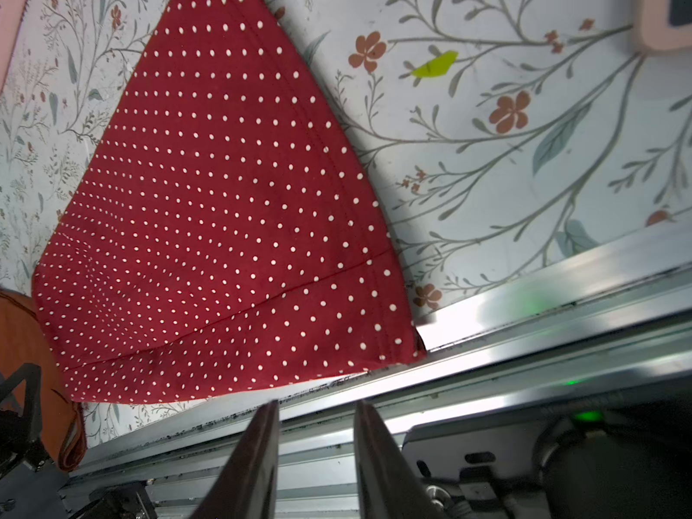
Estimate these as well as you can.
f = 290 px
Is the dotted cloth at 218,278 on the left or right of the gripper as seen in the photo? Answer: Left
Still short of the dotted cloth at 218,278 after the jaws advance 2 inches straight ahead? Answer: Yes
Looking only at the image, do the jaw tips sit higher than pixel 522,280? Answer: No
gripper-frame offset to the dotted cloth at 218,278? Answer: 3.3 inches left, 1.3 inches down, 5.5 inches forward
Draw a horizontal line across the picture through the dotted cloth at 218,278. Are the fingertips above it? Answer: No
